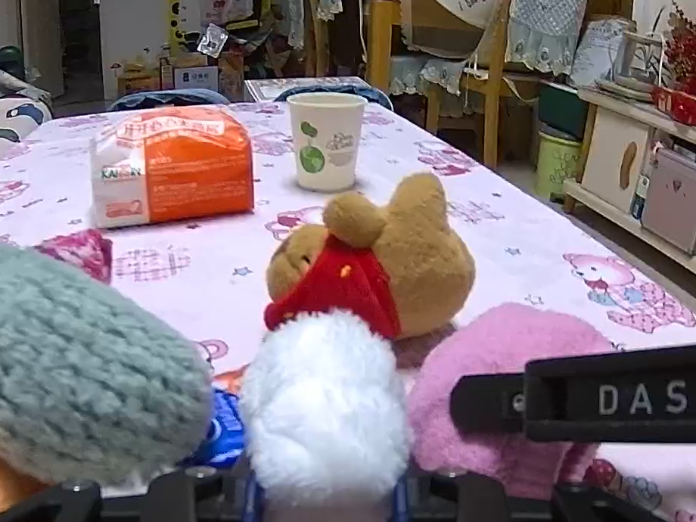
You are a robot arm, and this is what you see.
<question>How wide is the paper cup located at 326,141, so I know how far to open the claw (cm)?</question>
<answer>~5.2 centimeters</answer>
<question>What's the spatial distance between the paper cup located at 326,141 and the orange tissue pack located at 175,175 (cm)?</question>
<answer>~12.3 centimeters</answer>
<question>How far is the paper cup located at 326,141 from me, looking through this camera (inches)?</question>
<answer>~16.5 inches</answer>
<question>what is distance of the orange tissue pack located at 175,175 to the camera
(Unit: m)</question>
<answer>~0.359 meters</answer>
